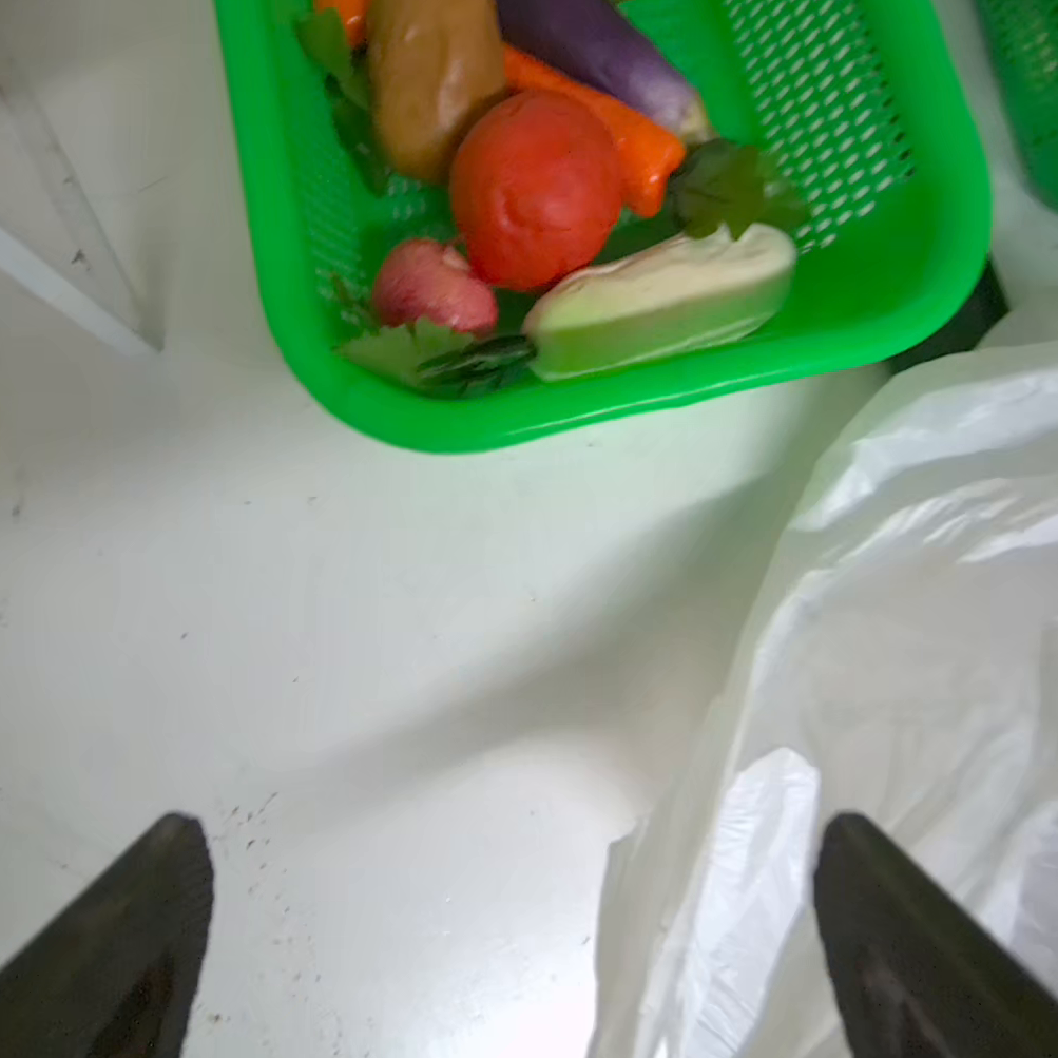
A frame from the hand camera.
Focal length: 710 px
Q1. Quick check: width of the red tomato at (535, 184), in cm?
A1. 7.0

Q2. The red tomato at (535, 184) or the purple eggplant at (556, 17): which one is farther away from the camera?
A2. purple eggplant

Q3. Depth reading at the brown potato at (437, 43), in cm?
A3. 29.7

